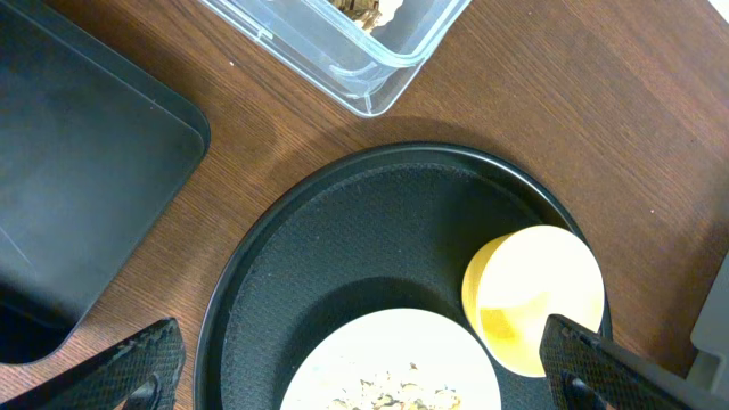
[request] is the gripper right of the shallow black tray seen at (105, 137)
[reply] Yep.
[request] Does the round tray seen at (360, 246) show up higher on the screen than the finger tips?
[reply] Yep.
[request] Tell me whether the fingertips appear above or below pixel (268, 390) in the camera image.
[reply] In the camera image, the fingertips are above pixel (268, 390).
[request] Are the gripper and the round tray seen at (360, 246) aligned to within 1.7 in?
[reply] Nope.
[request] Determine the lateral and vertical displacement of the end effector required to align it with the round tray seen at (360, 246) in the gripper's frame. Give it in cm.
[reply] Shift 0.4 cm left and 9.3 cm down.
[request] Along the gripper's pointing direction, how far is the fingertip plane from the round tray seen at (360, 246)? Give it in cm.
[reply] 19.0 cm forward.
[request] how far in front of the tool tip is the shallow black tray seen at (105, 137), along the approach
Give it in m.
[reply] 0.183 m from the fingertips.
